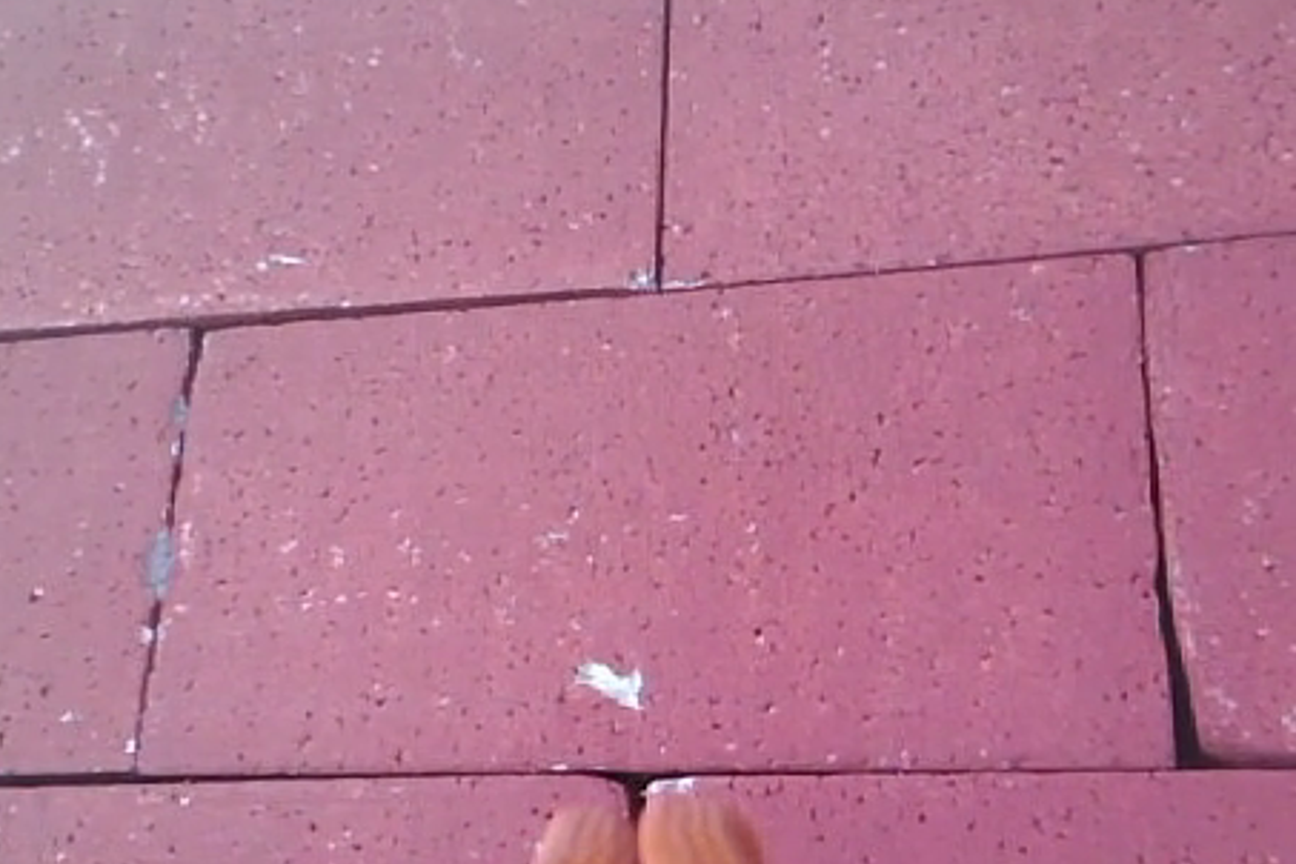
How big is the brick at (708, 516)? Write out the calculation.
True size ~ 23.2 cm
Edges: (182, 521), (1149, 513)
Size in pixels = sqrt((1149 - 182)**2 + (521 - 513)**2) = 967 px
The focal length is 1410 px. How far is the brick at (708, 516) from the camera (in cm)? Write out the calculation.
Distance = focal length * true size / size in pixels = 1410 * 23.2 / 967 = 33.8 cm
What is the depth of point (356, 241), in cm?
37.3
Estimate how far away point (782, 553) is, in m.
0.320
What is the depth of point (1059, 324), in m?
0.321
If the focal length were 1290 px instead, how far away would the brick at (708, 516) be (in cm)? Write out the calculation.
Distance = focal length * true size / size in pixels = 1290 * 23.2 / 967 = 30.9 cm
